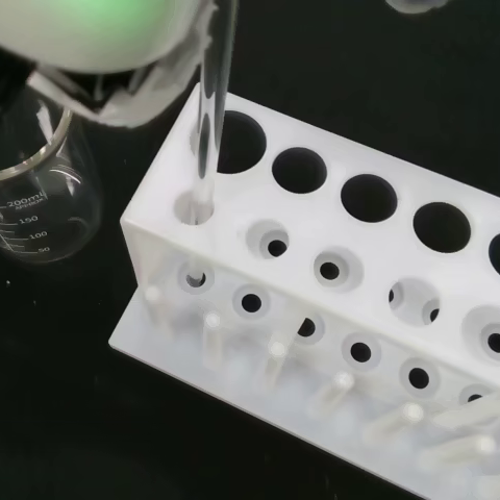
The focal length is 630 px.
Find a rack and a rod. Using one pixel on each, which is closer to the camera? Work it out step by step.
Rack: pixel (354, 313), depth ≈ 22.4 cm
Rod: pixel (210, 94), depth ≈ 18.0 cm
Compare the depths: 18.0 < 22.4
Closer to the camera: rod
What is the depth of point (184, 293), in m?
0.314
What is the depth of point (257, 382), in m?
0.298
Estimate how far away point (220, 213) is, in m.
0.240
